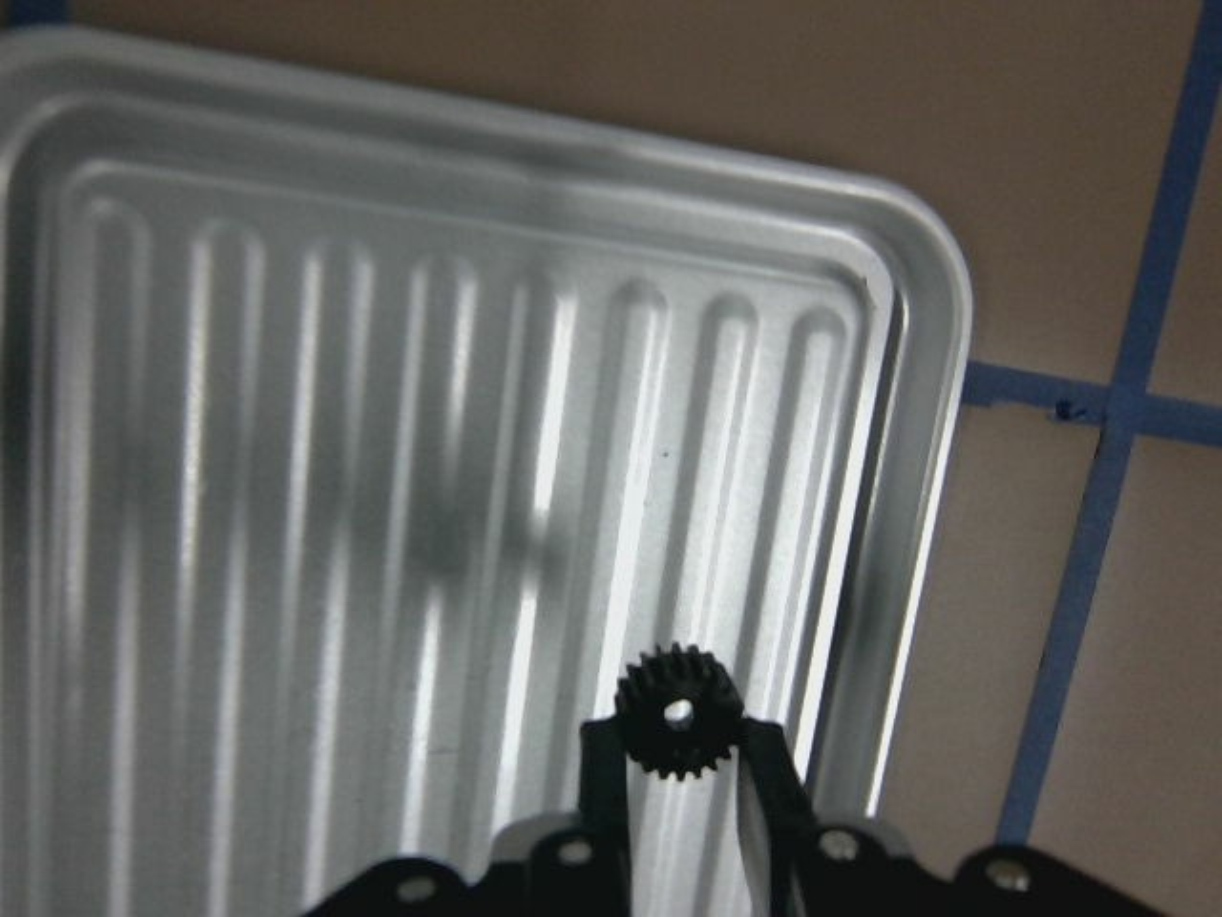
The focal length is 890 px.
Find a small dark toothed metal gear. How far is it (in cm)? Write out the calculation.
Position in the image: (676, 702)
Opposite edges: (658, 649), (699, 772)
Size in the image = √((699 − 658)² + (772 − 649)²) = 130 px
Physical size ≈ 2.2 cm
Distance = focal length × physical size / size in the image = 890 × 2.2 / 130 = 15.1 cm
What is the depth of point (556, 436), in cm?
18.8
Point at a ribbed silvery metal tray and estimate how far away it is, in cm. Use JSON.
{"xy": [422, 405], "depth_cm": 18.2}
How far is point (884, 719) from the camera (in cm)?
20.6
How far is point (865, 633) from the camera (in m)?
0.21
